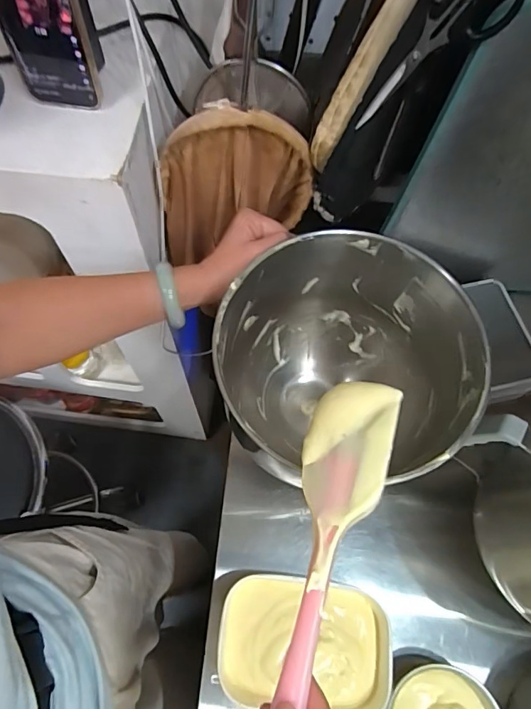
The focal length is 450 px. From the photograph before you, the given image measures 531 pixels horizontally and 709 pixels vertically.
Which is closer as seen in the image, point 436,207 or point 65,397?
point 436,207

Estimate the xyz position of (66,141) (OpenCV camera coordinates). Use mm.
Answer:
(-205, -216, 463)

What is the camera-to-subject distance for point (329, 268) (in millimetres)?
476

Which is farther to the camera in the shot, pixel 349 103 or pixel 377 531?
pixel 377 531

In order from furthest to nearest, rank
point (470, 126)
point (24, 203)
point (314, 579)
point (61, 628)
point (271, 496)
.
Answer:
point (271, 496) > point (24, 203) > point (470, 126) > point (61, 628) > point (314, 579)

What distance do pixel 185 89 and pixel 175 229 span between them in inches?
8.22

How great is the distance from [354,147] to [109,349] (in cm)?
71.1

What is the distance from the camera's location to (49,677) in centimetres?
30.1

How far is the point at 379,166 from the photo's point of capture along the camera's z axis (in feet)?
1.576

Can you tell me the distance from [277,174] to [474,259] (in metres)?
0.281

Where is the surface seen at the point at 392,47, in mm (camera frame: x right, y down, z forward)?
(108, -262, 412)

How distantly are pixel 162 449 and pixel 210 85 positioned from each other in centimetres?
108.9

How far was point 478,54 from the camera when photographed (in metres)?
0.370

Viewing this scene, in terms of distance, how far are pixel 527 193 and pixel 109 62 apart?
0.473m

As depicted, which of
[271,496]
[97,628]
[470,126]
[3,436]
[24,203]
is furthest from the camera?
[3,436]

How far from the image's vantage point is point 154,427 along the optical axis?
1.333m

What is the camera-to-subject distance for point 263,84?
511mm

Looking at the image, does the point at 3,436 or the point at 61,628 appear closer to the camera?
the point at 61,628

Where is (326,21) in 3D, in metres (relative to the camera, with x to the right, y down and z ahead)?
(0.066, -0.370, 0.535)

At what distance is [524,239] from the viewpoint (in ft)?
1.857

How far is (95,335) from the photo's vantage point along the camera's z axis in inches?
15.95

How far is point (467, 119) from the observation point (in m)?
0.420

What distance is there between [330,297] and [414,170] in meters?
0.150
